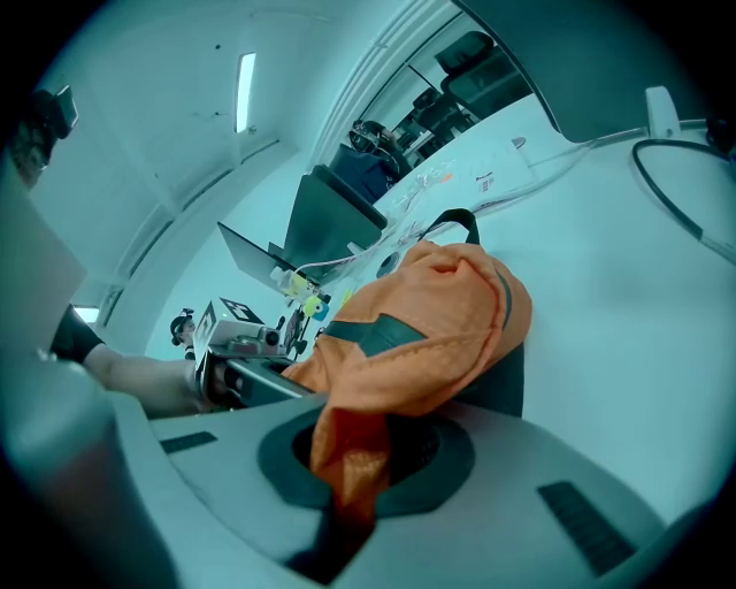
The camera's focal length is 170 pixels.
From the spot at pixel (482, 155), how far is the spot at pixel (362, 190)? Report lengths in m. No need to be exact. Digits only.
0.93
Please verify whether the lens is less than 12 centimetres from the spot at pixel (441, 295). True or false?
True.
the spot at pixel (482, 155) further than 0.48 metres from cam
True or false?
False.
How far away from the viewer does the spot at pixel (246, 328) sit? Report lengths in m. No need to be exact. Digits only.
0.18
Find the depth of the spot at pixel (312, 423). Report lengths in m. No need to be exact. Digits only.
0.06
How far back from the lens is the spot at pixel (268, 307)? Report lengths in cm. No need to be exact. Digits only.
244
